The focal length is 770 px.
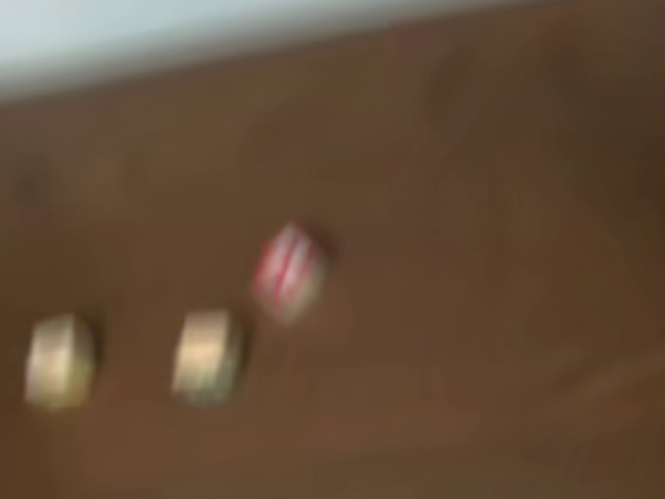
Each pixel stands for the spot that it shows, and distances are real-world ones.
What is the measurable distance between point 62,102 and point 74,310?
192mm

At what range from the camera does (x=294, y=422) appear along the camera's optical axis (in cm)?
48.2

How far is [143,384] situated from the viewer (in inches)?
20.48

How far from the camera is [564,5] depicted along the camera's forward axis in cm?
57.2

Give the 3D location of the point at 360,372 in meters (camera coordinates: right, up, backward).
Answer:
(0.019, -0.079, -0.485)

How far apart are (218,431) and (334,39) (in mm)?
314

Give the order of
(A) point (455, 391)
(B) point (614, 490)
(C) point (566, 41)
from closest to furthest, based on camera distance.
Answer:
(B) point (614, 490)
(A) point (455, 391)
(C) point (566, 41)

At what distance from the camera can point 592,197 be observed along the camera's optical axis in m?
0.497

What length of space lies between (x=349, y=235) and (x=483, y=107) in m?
0.134

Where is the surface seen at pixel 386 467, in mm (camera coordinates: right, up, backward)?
(33, -131, -454)

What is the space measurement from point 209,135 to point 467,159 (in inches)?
7.85

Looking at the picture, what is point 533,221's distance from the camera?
50.1cm

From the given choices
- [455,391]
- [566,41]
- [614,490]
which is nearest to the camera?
[614,490]

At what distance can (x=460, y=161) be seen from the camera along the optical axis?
0.535 m

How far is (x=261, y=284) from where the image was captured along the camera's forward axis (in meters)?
0.531

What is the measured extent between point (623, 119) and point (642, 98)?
0.070 feet

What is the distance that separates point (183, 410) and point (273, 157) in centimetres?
19.5

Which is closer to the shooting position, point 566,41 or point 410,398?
point 410,398

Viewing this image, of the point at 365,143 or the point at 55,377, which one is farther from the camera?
the point at 365,143

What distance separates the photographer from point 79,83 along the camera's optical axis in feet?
2.159

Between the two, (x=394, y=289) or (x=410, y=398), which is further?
(x=394, y=289)

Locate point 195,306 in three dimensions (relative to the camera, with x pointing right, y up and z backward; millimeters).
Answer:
(-94, -40, -537)

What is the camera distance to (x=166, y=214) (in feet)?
1.894
